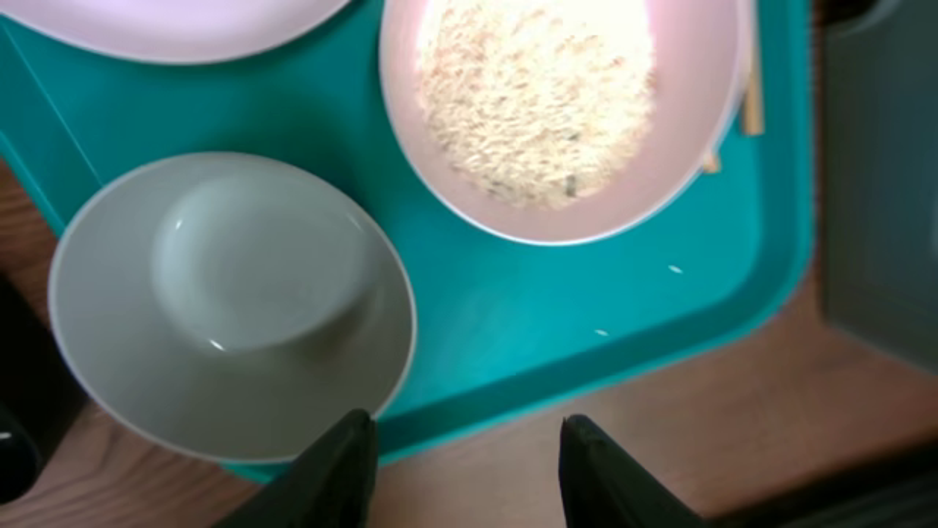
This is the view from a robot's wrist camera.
How far are the pincers' tips from the white plate near (170,31)?
A: 34 centimeters
B: 69 centimeters
C: 17 centimeters
C
